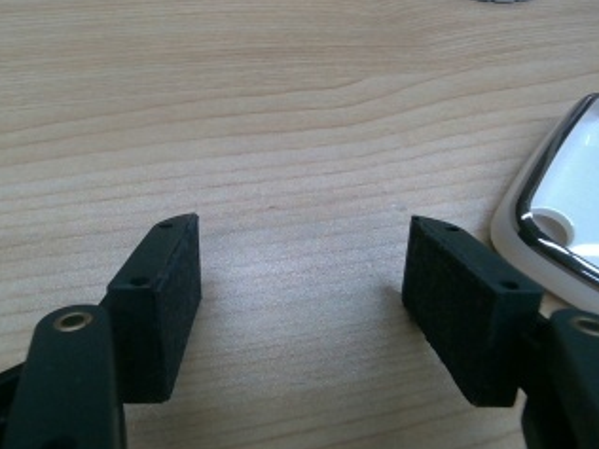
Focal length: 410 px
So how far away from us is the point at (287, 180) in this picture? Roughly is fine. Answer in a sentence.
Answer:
In camera coordinates, the point at (287, 180) has a depth of 13 centimeters.
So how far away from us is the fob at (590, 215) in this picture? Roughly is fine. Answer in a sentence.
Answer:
In camera coordinates, the fob at (590, 215) has a depth of 11 centimeters.
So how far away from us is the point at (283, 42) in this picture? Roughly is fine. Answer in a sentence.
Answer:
In camera coordinates, the point at (283, 42) has a depth of 16 centimeters.
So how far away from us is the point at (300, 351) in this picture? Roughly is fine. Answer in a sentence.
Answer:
In camera coordinates, the point at (300, 351) has a depth of 10 centimeters.
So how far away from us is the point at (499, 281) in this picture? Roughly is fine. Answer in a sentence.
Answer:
In camera coordinates, the point at (499, 281) has a depth of 7 centimeters.
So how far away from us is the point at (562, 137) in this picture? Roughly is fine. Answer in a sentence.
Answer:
In camera coordinates, the point at (562, 137) has a depth of 13 centimeters.
